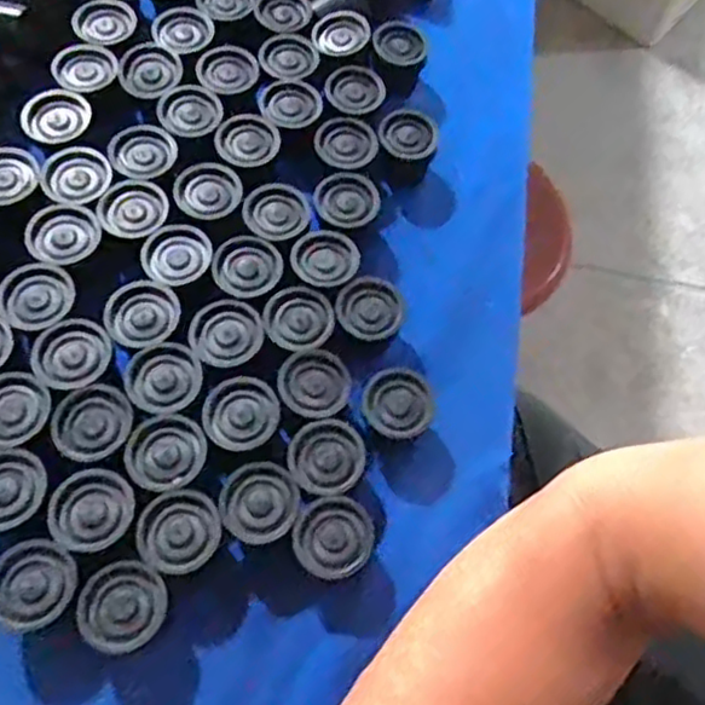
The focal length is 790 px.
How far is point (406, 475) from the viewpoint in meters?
0.404

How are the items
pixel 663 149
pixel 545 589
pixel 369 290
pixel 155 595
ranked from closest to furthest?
pixel 545 589
pixel 155 595
pixel 369 290
pixel 663 149

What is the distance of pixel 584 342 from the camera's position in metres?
1.157

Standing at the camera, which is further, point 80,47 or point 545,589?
point 80,47

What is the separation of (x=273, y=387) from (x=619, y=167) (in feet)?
3.412

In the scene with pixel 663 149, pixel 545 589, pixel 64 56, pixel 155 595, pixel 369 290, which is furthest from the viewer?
pixel 663 149

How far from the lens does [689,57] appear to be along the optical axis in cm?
130.0

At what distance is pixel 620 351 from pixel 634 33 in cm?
57.2

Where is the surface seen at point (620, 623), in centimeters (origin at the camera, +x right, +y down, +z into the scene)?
(10.9, 10.9, 31.9)

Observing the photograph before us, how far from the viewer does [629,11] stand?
126.4 cm

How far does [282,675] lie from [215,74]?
12.62 inches

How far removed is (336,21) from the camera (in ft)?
1.543

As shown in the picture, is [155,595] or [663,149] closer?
[155,595]

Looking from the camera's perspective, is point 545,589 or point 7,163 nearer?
point 545,589

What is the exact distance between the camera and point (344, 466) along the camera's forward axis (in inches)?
14.92

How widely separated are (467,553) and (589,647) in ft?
0.198

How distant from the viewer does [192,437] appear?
1.240 ft

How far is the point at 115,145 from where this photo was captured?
0.433 metres

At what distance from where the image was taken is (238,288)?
40.7 cm

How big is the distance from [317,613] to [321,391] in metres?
0.101

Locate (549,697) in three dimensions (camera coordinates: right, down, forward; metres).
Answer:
(0.077, 0.132, 0.310)

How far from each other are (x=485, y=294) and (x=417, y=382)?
8.7cm

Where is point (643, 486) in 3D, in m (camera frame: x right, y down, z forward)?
(0.118, 0.054, 0.314)
